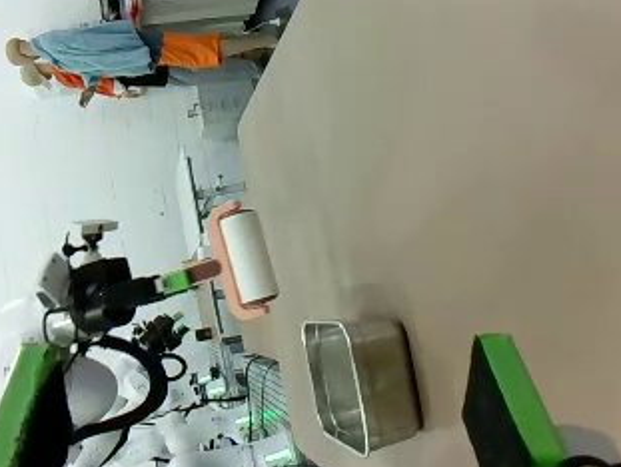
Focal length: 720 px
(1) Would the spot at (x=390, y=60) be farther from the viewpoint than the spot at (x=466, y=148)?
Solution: Yes.
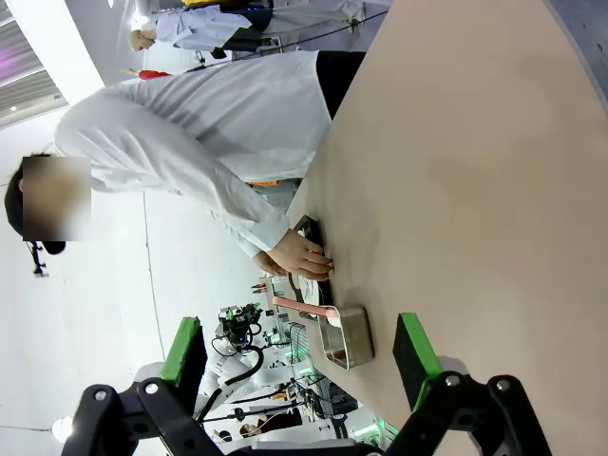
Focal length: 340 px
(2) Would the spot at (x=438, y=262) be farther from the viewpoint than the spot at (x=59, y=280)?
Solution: No.
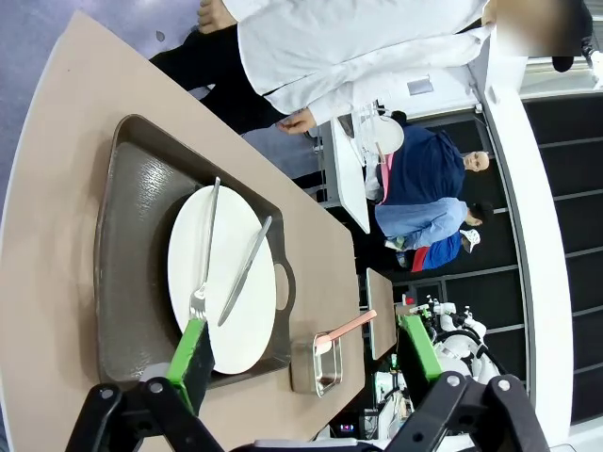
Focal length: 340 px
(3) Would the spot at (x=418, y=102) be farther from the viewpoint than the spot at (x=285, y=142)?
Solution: Yes.
